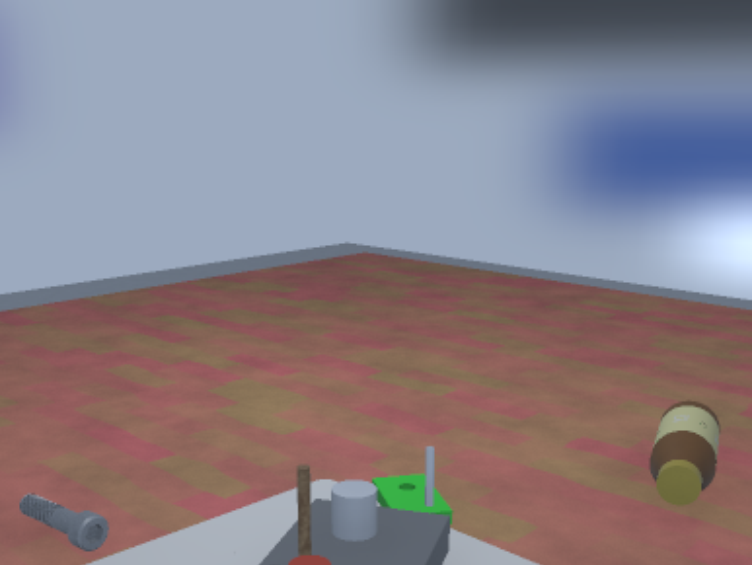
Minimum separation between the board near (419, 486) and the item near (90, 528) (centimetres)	19 cm
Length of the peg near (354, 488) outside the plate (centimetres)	3 cm
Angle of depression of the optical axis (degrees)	11°
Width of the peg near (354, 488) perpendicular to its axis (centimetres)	3 cm
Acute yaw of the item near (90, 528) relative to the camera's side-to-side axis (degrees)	37°
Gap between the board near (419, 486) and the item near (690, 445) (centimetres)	15 cm
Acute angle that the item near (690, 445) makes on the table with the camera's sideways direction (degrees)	69°
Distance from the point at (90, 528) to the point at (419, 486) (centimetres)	24 cm
